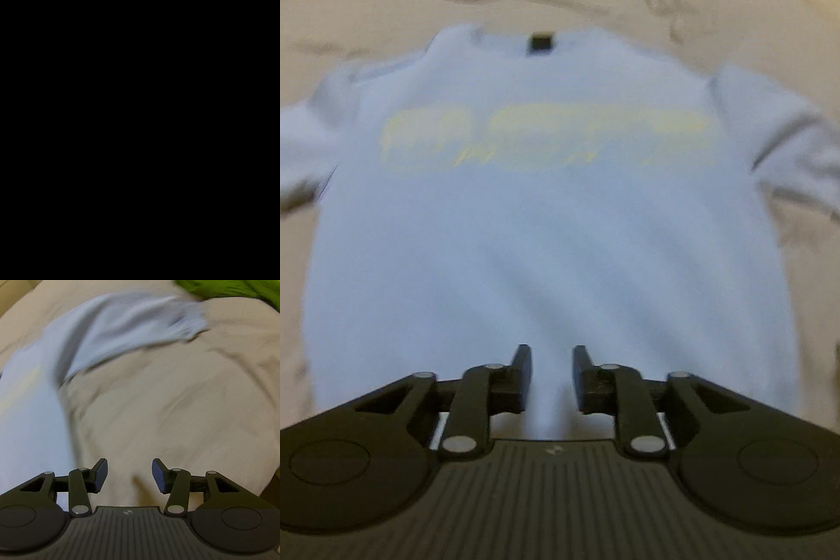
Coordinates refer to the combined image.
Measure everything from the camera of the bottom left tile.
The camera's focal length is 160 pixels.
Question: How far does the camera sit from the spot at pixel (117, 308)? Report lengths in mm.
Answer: Around 337 millimeters

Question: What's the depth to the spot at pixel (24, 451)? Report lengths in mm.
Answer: Around 284 millimeters

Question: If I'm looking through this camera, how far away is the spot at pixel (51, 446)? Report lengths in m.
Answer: Around 0.292 meters

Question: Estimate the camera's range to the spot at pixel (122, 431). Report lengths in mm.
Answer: Around 279 millimeters

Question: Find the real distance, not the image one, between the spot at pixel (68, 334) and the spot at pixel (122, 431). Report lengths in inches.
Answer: Around 11.8 inches

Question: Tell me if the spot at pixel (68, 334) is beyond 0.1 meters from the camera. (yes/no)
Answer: Yes

